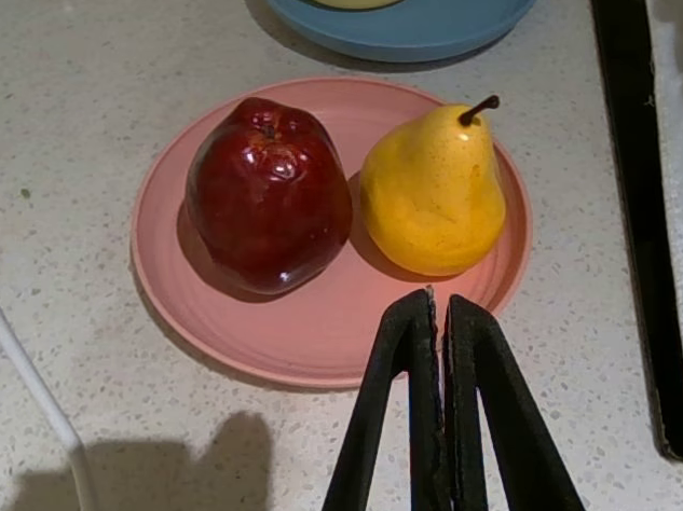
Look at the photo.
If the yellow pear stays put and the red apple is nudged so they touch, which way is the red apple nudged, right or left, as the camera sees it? Right.
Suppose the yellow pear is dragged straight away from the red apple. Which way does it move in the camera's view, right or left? Right.
